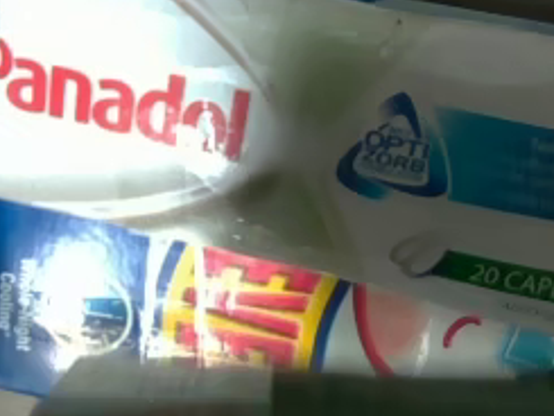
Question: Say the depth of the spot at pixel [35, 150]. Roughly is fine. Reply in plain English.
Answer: Its depth is about 13 cm.

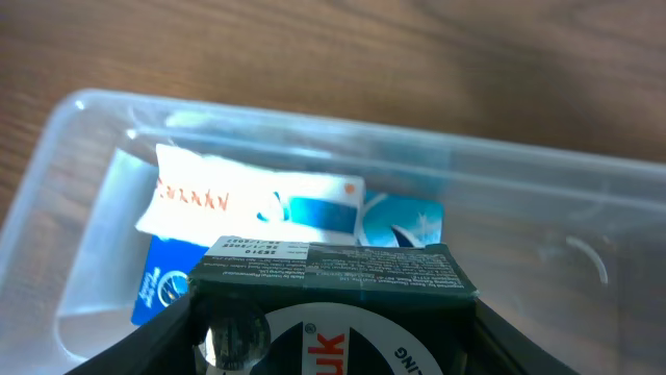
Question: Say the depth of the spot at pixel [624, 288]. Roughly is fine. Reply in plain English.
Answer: Its depth is about 20 cm.

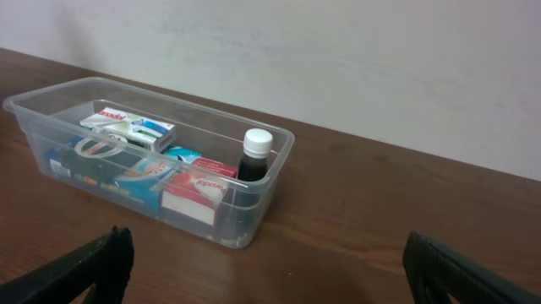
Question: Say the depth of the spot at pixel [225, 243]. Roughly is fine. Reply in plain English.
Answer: Its depth is about 30 cm.

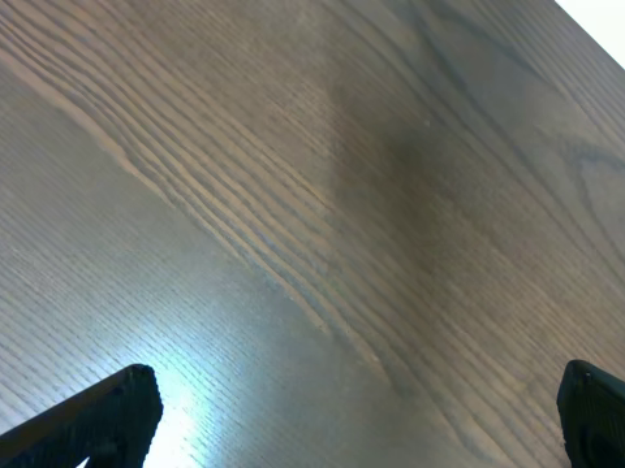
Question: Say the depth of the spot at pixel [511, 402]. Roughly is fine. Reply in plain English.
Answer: Its depth is about 33 cm.

